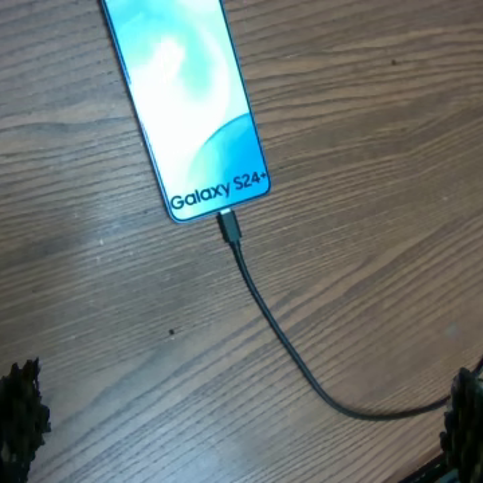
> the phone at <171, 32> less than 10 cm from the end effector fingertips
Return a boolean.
False
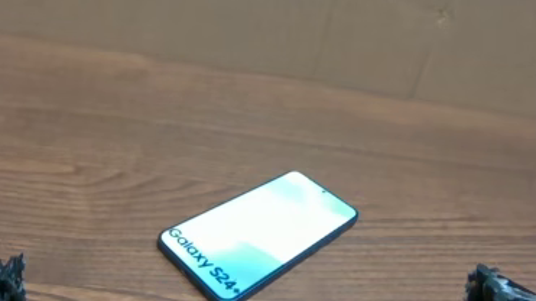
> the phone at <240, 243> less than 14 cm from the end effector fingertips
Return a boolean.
False
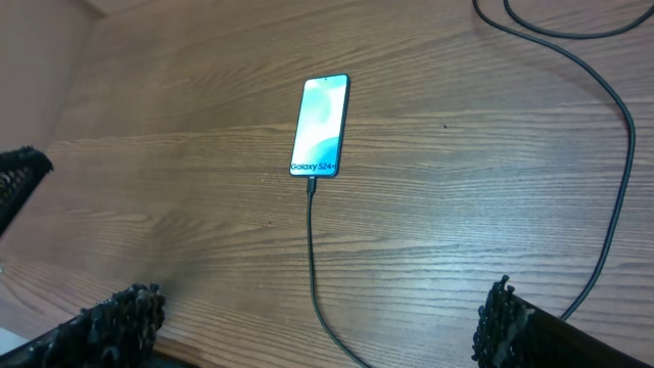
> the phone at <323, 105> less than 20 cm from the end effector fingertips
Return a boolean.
False
